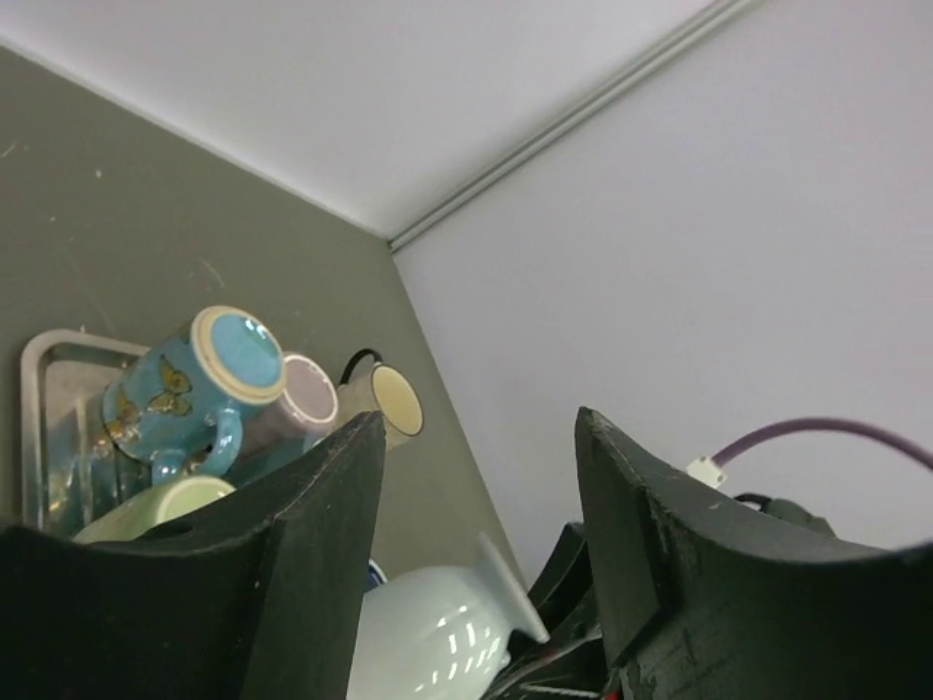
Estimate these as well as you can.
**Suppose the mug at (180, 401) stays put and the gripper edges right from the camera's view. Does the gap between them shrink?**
no

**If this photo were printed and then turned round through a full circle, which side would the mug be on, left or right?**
left

